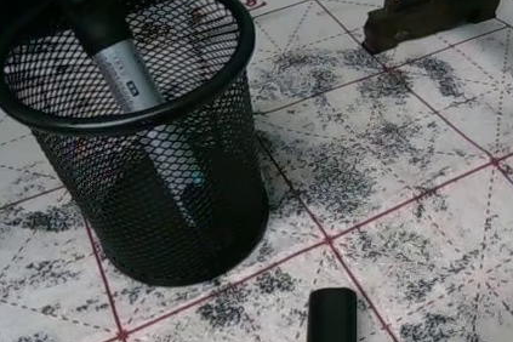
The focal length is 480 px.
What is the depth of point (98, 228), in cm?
19.9
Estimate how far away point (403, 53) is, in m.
0.315
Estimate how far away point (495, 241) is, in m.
0.228
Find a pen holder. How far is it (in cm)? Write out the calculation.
Pixel: (165, 182)
Edge pixels: (38, 141), (252, 125)
Apparent size = sqrt((252 - 38)**2 + (141 - 125)**2) = 215 px
Actual size ~ 7.6 cm
Distance = focal length * actual size / apparent size = 480 * 7.6 / 215 = 17.0 cm
